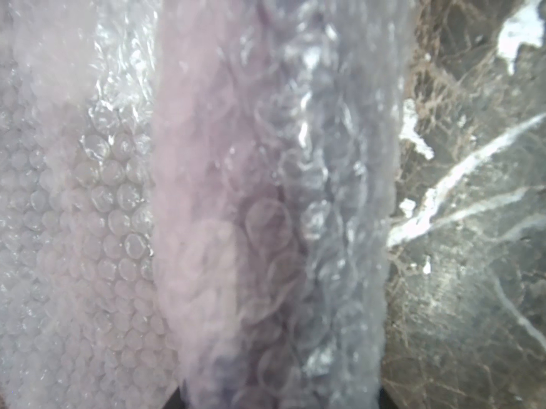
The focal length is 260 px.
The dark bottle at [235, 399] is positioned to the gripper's left.
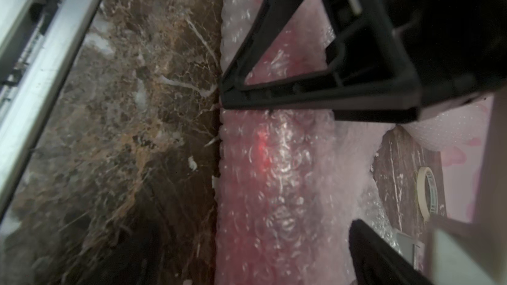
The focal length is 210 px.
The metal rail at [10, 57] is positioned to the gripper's left.
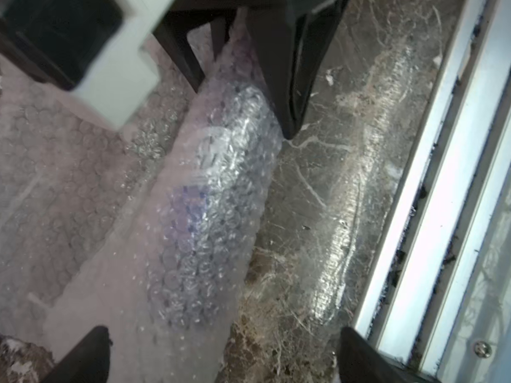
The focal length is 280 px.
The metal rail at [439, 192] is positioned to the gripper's right.
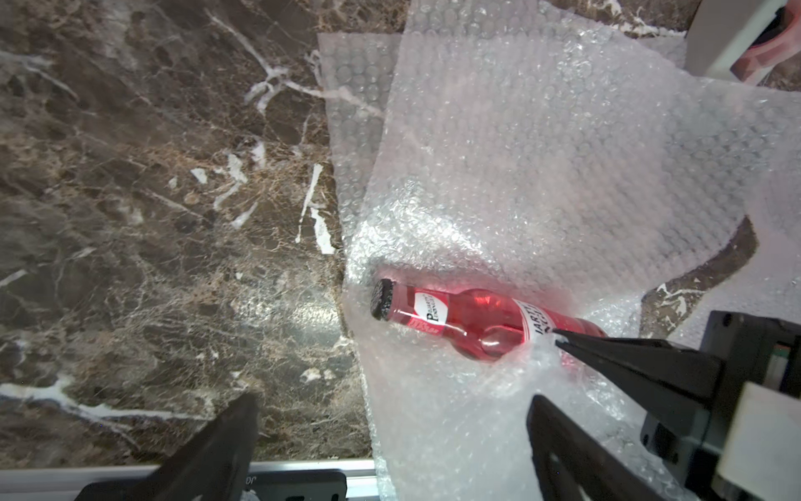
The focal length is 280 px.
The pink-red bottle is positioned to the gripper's right.
